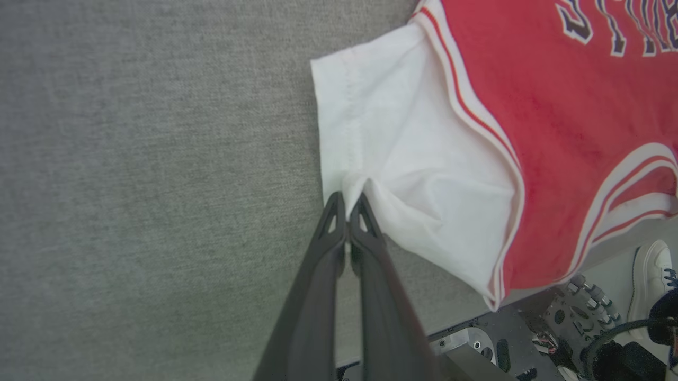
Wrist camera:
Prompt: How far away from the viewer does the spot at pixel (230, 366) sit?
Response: 119 mm

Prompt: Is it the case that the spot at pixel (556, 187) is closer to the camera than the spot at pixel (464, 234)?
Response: nope

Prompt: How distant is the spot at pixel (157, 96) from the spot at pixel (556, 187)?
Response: 206 mm

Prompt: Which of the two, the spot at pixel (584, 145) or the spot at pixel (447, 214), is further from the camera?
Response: the spot at pixel (584, 145)

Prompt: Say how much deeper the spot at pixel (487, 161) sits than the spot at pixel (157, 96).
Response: 34 mm

